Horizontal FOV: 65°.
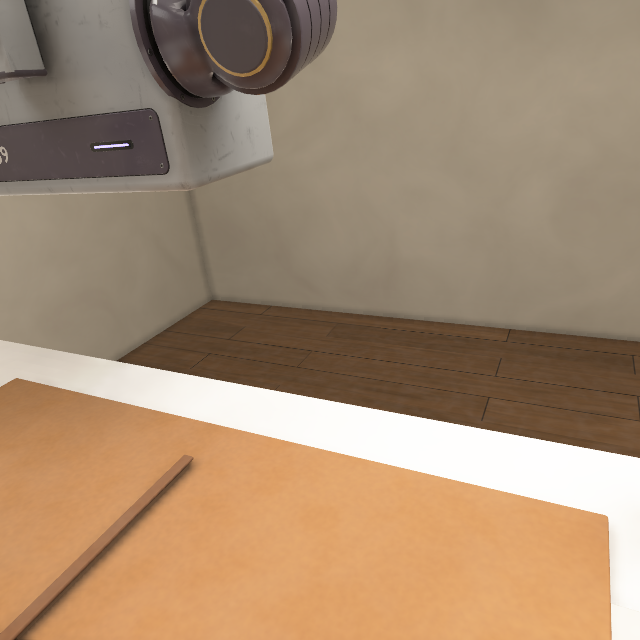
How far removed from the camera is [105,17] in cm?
39.9

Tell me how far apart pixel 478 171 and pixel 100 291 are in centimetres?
164.2

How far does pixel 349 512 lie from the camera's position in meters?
0.346

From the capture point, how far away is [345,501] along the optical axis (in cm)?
35.5

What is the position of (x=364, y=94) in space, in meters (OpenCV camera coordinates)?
(0.178, -0.901, 2.013)

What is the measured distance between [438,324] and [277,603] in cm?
206.4

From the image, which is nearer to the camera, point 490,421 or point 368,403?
point 490,421

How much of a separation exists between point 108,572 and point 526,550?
0.261 meters

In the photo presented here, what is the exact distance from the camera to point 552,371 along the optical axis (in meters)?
1.831

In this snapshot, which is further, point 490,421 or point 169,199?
point 169,199

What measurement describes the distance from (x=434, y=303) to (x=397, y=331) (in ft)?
0.690

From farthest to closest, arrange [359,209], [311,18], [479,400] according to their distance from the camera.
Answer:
1. [359,209]
2. [479,400]
3. [311,18]

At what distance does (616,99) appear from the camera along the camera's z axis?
5.462 feet

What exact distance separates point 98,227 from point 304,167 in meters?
0.927

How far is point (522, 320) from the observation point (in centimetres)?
212.0

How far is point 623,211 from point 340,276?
117.9 centimetres

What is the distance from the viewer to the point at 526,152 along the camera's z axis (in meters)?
1.847

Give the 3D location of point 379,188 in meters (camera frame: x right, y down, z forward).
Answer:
(0.254, -0.562, 2.151)

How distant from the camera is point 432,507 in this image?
1.121 feet

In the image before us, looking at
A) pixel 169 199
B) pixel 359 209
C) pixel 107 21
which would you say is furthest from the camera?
pixel 169 199

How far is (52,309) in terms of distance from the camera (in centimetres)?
198.3

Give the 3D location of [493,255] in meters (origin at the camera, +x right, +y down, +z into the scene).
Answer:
(0.709, -0.264, 2.059)
